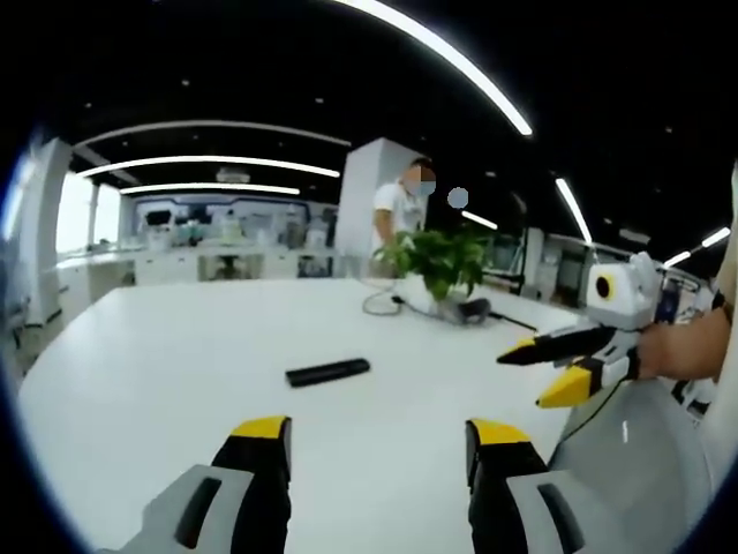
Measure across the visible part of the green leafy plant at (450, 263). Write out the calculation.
Real span ~ 30.0 cm
Edges: (394, 268), (485, 261)
Span in the image = sqrt((485 - 394)**2 + (268 - 261)**2) = 91 px
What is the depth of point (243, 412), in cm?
25.9
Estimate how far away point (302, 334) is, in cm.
54.3
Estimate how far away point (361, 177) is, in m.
3.245
